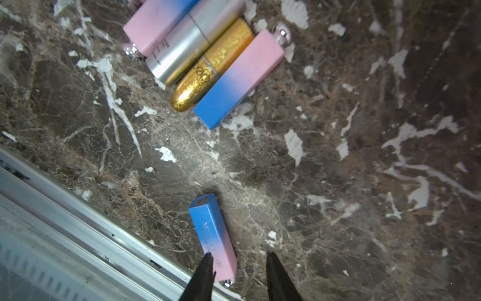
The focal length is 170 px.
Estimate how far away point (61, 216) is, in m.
0.177
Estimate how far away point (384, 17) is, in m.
0.114
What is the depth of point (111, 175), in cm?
16.1
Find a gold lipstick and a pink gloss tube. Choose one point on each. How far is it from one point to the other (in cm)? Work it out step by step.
Gold lipstick: pixel (233, 42), depth ~ 11.2 cm
Pink gloss tube: pixel (263, 54), depth ~ 10.9 cm
Offset in the image plane ~ 2.2 cm
Depth offset = 11.2 - 10.9 = 0.3 cm
Total distance = sqrt(offset in the image plane**2 + depth offset**2) = sqrt(2.2**2 + 0.3**2) = 2.2 cm
